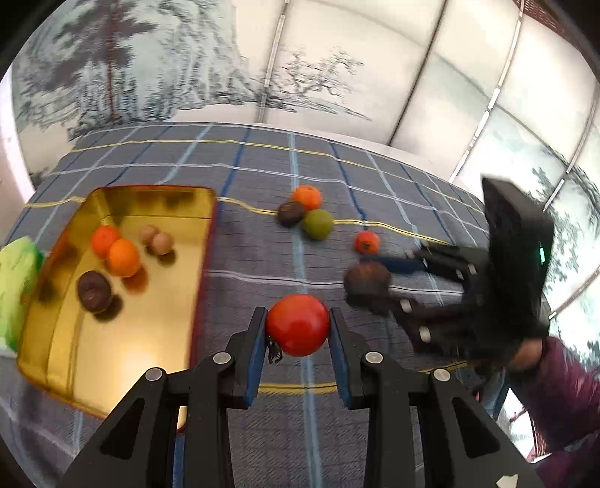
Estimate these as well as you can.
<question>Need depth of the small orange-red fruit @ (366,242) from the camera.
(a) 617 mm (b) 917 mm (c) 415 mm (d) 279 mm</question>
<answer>(d) 279 mm</answer>
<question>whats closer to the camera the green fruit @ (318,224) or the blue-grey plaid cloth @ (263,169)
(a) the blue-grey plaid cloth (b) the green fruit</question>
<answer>(b) the green fruit</answer>
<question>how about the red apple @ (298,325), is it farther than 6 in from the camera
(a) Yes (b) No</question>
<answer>(b) No</answer>
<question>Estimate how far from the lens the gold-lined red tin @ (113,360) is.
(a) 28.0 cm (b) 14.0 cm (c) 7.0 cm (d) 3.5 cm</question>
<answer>(b) 14.0 cm</answer>
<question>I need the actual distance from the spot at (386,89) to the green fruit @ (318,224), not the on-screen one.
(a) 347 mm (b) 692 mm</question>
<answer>(b) 692 mm</answer>
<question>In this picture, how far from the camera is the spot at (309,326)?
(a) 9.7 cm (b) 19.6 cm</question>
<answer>(a) 9.7 cm</answer>
